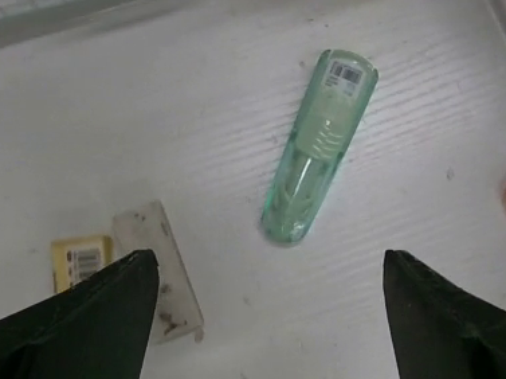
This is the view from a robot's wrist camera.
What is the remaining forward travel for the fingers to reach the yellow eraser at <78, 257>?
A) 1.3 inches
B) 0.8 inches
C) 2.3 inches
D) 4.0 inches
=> A
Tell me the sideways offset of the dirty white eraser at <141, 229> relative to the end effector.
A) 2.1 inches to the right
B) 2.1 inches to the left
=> B
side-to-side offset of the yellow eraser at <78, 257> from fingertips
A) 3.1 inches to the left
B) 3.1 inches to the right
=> A
